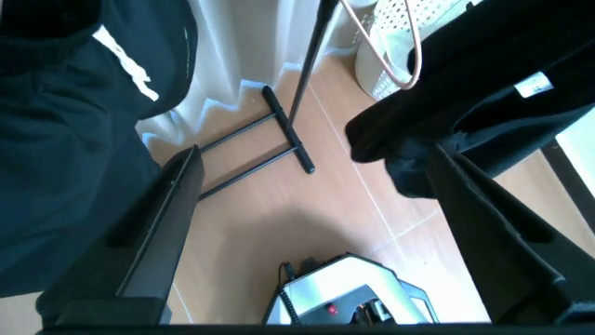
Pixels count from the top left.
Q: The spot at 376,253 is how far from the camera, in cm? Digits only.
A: 124.0
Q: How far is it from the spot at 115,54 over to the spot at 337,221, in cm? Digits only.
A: 104.5
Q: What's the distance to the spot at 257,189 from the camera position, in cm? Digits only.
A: 122.9
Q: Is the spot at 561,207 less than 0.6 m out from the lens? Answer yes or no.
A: No.
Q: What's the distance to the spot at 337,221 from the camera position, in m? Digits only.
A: 1.243
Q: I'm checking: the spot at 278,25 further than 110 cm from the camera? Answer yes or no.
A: No.
